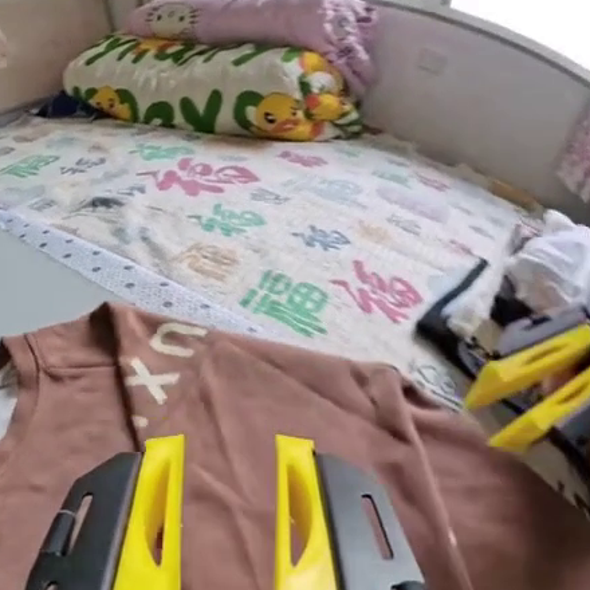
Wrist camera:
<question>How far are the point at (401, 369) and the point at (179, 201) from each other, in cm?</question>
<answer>~51.9 centimeters</answer>
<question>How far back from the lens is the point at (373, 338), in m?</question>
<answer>~0.487 meters</answer>
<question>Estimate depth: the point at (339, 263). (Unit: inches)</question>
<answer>~24.5 inches</answer>
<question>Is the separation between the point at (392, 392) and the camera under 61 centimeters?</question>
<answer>yes</answer>
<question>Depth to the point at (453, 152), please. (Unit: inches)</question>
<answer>~64.0 inches</answer>
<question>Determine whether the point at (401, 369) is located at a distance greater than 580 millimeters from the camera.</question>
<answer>no</answer>
